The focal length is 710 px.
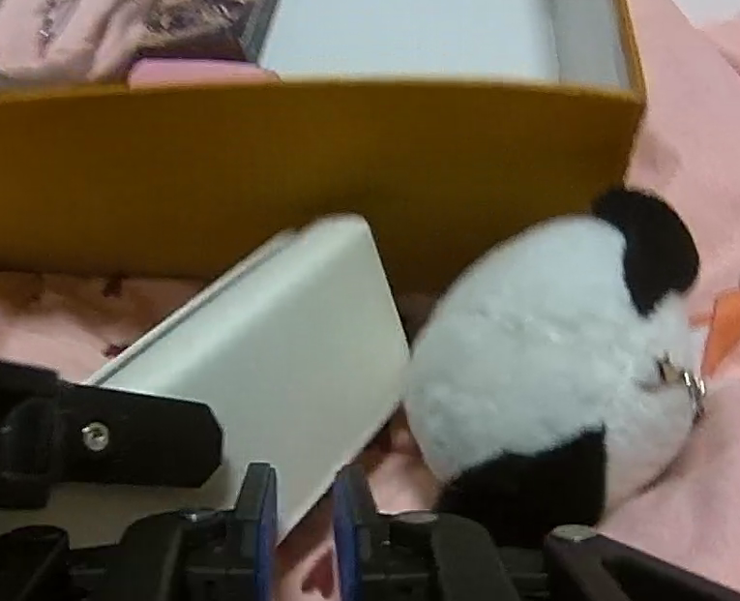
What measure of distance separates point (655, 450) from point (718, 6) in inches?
11.93

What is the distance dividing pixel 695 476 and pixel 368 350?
9.5 centimetres

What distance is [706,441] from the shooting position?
0.518 feet

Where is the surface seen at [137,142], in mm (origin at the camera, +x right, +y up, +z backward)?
(-69, 48, -207)

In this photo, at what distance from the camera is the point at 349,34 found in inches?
13.48

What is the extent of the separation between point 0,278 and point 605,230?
24.6cm

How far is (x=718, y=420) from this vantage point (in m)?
0.164

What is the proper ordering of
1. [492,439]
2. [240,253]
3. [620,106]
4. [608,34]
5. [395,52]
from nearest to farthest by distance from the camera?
[492,439] → [620,106] → [608,34] → [240,253] → [395,52]

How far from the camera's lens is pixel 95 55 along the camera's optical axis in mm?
308

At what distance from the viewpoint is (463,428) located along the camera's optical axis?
0.162 m

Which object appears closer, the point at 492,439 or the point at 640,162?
the point at 492,439

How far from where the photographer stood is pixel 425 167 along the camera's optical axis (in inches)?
8.20

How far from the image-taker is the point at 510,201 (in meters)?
0.217

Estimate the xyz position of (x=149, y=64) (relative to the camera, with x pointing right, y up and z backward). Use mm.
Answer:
(-100, 110, -313)

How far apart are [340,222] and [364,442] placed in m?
0.062

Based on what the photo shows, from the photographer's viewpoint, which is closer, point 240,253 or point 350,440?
point 350,440

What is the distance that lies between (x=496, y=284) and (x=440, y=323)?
1.8cm

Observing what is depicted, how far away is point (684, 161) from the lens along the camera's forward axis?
0.266m

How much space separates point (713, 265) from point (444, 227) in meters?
0.100

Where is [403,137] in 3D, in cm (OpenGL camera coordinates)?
(1.0, 4.5, -19.7)

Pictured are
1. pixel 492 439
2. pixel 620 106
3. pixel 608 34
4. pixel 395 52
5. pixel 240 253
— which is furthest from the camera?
pixel 395 52

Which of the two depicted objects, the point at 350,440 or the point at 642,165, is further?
the point at 642,165

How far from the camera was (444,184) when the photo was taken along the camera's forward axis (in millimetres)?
214
